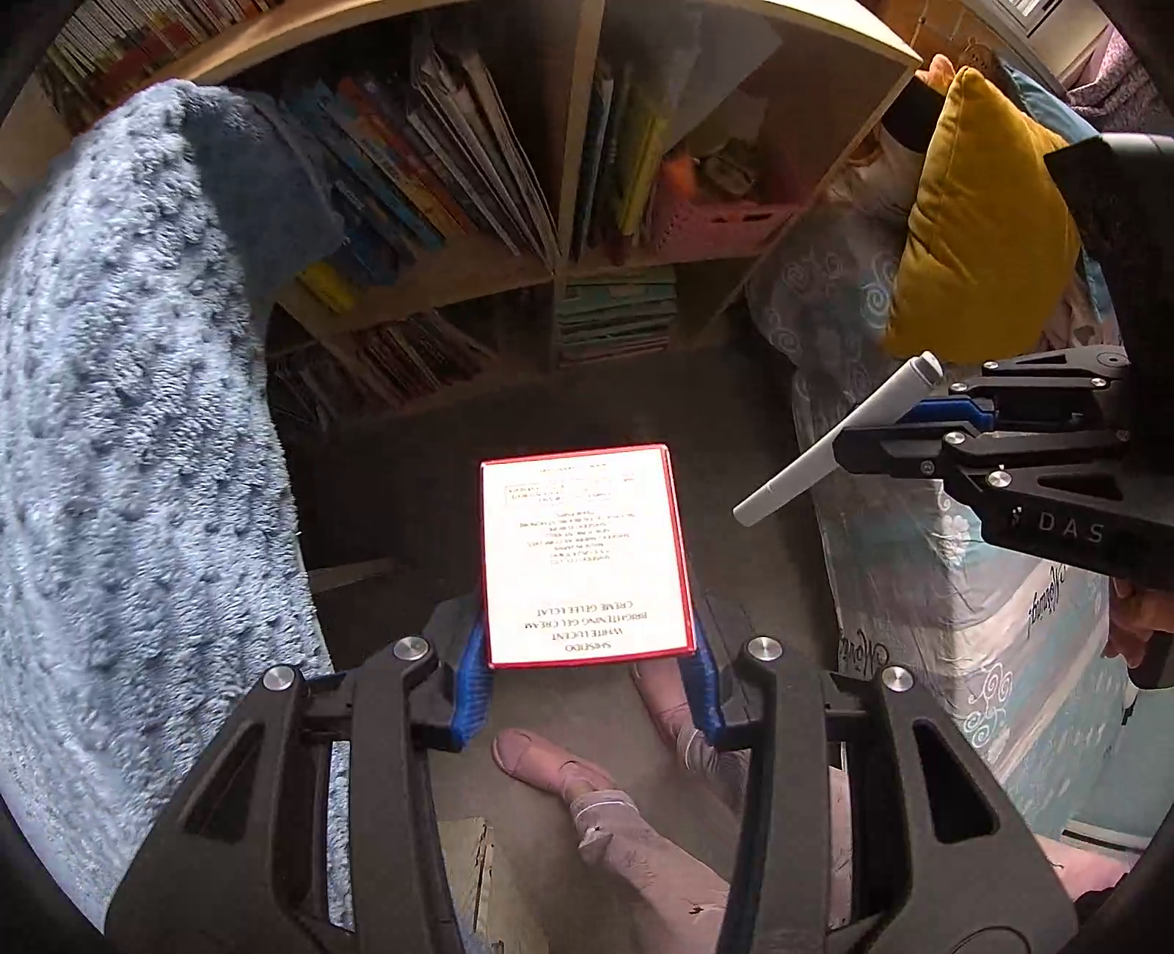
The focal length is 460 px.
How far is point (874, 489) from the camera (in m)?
0.593
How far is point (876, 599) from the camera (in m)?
0.613
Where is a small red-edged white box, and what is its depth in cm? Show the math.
Location: (585, 577)
Opposite edges: (575, 452), (592, 664)
Span in the image = √((592 - 575)² + (664 - 452)²) = 213 px
Real span ≈ 4.2 cm
Distance = focal length × real span / span in the image = 460 × 4.2 / 213 = 9.1 cm
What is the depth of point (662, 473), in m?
0.090
